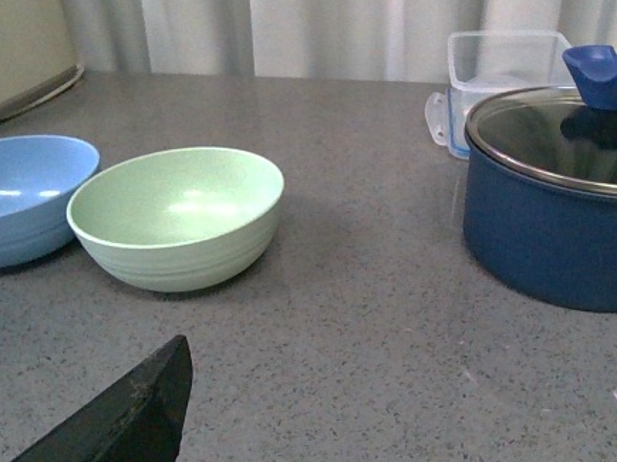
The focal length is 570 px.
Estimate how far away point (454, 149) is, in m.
0.551
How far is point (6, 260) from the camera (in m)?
0.364
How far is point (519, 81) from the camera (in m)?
0.721
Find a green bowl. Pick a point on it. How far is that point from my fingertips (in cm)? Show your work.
Where the fingertips would meet: pixel (411, 351), depth ~ 10.0 cm
Green bowl: pixel (178, 218), depth ~ 42.3 cm
Forward = object depth - fingertip depth = 42.3 - 10.0 = 32.3 cm
Right of the fingertips ~ -14.9 cm
Down from the fingertips ~ -2.7 cm
Total distance = sqrt(forward**2 + right**2 + down**2) = sqrt(32.3**2 + (-14.9)**2 + (-2.7)**2) = 35.7 cm
